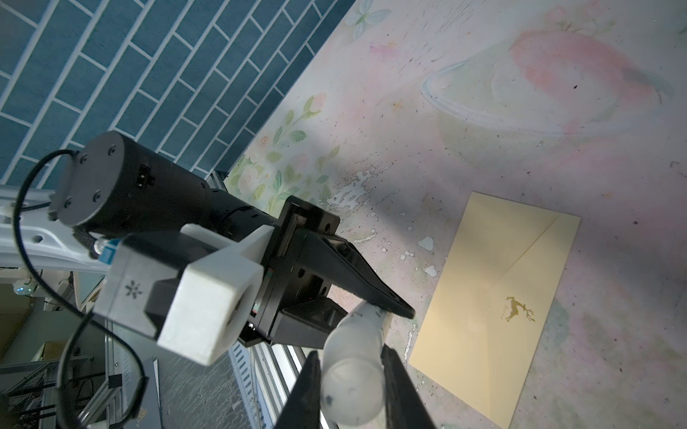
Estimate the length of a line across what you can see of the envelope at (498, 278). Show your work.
Actual size ≈ 22.2 cm
Edges: (458, 396), (524, 204)
Apparent size = √((524 − 458)² + (396 − 204)²) = 203 px
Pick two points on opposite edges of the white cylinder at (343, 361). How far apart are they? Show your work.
Actual size ≈ 2.2 cm
Edges: (322, 360), (382, 365)
Apparent size = √((382 − 322)² + (365 − 360)²) = 60 px
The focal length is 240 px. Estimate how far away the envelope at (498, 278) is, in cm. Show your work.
Depth = focal length × actual size / apparent size = 240 × 22.2 / 203 = 26.2 cm
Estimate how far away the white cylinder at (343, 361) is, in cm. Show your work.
Depth = focal length × actual size / apparent size = 240 × 2.2 / 60 = 8.8 cm
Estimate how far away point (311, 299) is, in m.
0.182
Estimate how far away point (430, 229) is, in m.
0.335
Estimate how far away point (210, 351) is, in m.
0.087
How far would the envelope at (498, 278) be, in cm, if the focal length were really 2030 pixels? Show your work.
Depth = focal length × actual size / apparent size = 2030 × 22.2 / 203 = 222.0 cm
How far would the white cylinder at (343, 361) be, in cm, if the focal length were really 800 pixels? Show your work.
Depth = focal length × actual size / apparent size = 800 × 2.2 / 60 = 29.3 cm
